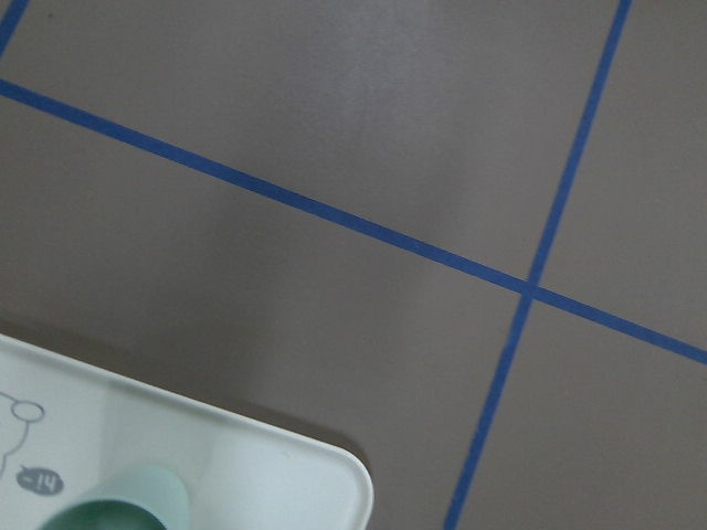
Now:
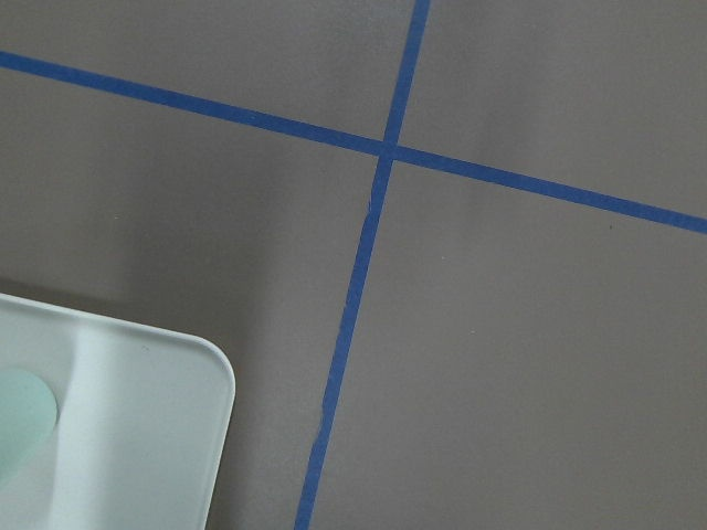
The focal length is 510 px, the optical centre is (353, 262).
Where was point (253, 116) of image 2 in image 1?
[416, 244]
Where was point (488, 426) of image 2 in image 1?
out of view
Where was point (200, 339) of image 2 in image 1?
[345, 452]
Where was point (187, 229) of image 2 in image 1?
[341, 340]
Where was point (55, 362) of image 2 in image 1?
[193, 461]
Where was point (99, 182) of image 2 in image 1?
[266, 286]
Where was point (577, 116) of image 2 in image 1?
[686, 281]
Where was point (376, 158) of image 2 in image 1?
[518, 295]
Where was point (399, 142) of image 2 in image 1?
[541, 285]
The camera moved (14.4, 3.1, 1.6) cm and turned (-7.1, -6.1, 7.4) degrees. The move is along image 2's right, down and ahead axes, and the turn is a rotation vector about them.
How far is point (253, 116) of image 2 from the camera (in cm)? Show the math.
Same point in image 1: (416, 244)
Lens distortion: small
Without the rotation = (416, 244) rotated by (7.1, 6.1, -7.4) degrees = (466, 167)
Parallax in x = 466 - 253 = 213 px
Pixels from centre = 466 - 353 = 113 px
Depth = (focal length * move right - pixels from centre * move ahead) / parallax = (510 * 14.4 - 113 * 1.6) / 213 = (7344 - 180.8) / 213 = 7163.2 / 213 = 33.6 cm
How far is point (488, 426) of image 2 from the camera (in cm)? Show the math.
Same point in image 1: out of view, so can't triangulate
Depth by eye: about 35.6 cm
